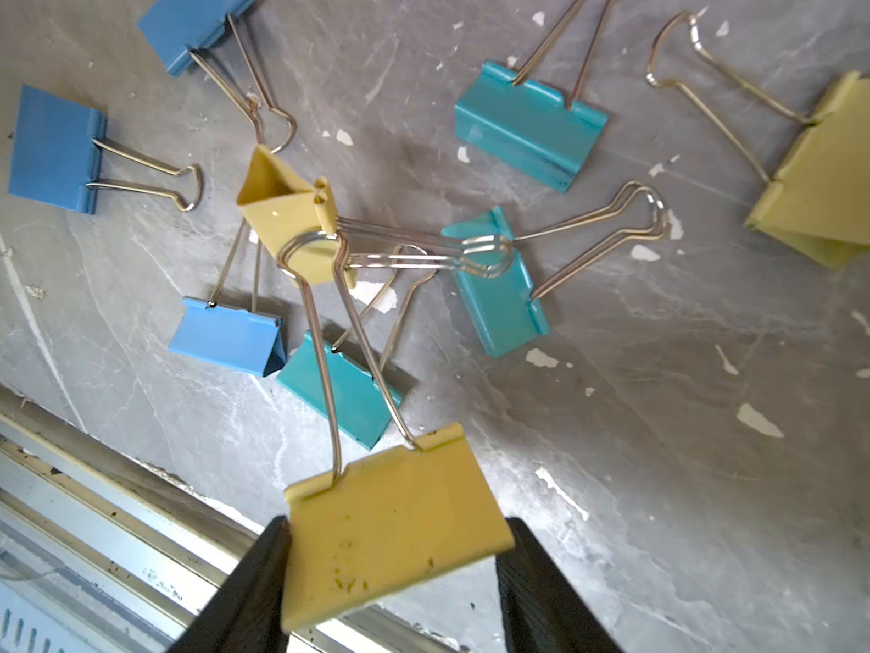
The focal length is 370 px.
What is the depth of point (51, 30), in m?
0.205
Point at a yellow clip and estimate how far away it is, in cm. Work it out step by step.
Position in the image: (407, 519)
Opposite edges: (351, 463), (400, 589)
Size in pixels = sqrt((400 - 351)**2 + (589 - 463)**2) = 135 px
True size ~ 3.1 cm
Depth = focal length * true size / size in pixels = 370 * 3.1 / 135 = 8.5 cm
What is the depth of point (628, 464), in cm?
14.9
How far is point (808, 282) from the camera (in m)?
0.133
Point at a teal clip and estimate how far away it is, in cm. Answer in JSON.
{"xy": [535, 127], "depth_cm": 13.7}
